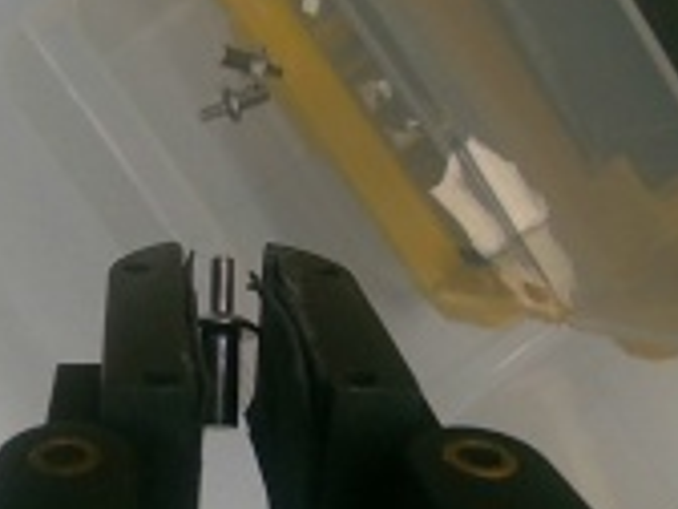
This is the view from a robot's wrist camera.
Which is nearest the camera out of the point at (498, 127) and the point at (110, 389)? The point at (110, 389)
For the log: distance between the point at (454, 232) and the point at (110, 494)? 25.4 cm
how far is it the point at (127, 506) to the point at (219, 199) 25.5 cm
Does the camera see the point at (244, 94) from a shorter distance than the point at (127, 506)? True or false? False
